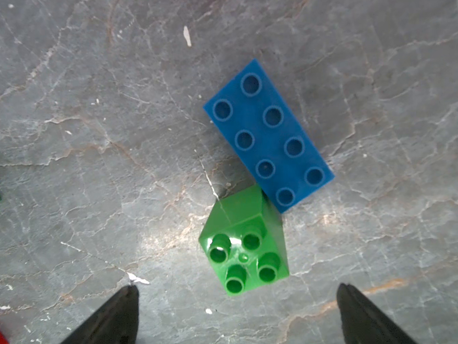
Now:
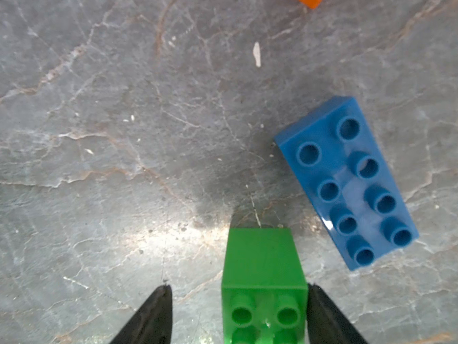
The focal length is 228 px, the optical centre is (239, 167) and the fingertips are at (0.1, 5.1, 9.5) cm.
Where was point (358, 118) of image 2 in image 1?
[257, 74]
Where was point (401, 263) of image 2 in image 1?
[341, 212]
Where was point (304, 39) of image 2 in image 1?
[223, 18]
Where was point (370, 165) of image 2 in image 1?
[274, 114]
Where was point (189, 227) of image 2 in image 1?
[153, 190]
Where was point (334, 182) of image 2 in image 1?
[247, 132]
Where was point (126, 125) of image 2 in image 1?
[93, 108]
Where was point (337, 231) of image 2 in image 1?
[257, 175]
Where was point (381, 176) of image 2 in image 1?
[286, 123]
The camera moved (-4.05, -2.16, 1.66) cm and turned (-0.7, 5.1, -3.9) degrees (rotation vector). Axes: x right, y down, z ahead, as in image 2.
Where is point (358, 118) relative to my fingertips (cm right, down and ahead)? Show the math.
In image 1: (257, 74)
Lens distortion: small
Corrected for the turn = (257, 74) rotated by (0.7, -5.1, 3.9) degrees = (243, 72)
Disparity in x = 243 - 358 = -115 px
Pixels from centre = 243 - 239 = 4 px
Depth = (focal length · move right - pixels from centre · move ahead) / disparity = (228 · (-4.05) - 4 · 1.66) / (-115) = (-923.4 - 6.64) / (-115) = -930.04 / (-115) = 8.1 cm
Right of the camera = (x - centre x) · depth / focal length = (358 - 239) · 8.1 / 228 = 4.2 cm
Down from the camera = (y - centre y) · depth / focal length = (118 - 167) · 8.1 / 228 = -1.7 cm
From the fingertips = (right, down, depth) - fingertips = (4.2, -1.7, 8.1) - (0.1, 5.1, 9.5) = (4.1, -6.8, -1.4) cm
Is that point where the fingertips would close? no
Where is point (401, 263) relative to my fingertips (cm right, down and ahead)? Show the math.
In image 1: (341, 212)
Lens distortion: small
Corrected for the turn = (341, 212) rotated by (0.7, -5.1, 3.9) degrees = (314, 214)
Disparity in x = 314 - 401 = -87 px
Pixels from centre = 314 - 239 = 75 px
Depth = (focal length · move right - pixels from centre · move ahead) / disparity = (228 · (-4.05) - 75 · 1.66) / (-87) = (-923.4 - 124.5) / (-87) = -1047.9 / (-87) = 12.0 cm
Right of the camera ≈ 8.5 cm
Down from the camera ≈ 4.8 cm
From the fingertips = (right, down, depth) - fingertips = (8.5, 4.8, 12.0) - (0.1, 5.1, 9.5) = (8.4, -0.3, 2.5) cm
Is that point where the fingertips would close? no
